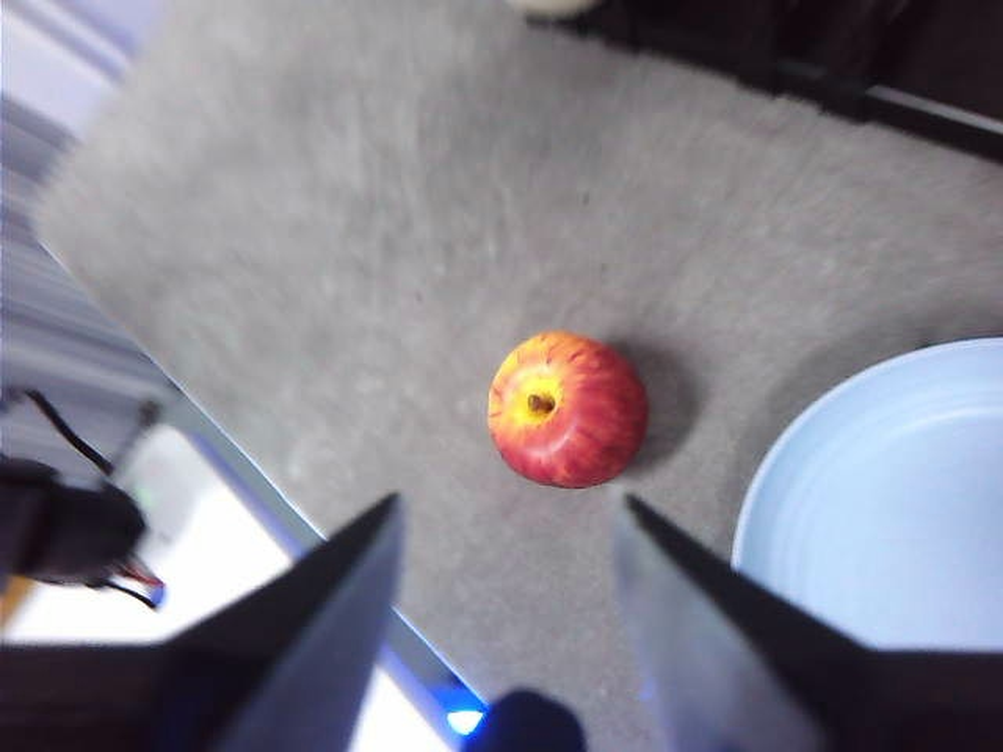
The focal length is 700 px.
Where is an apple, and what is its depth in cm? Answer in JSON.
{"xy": [568, 408], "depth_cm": 30.9}
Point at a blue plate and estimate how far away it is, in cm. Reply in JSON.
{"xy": [894, 502], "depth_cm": 29.9}
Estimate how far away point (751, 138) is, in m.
0.375
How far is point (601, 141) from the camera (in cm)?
41.8
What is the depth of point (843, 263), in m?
0.335
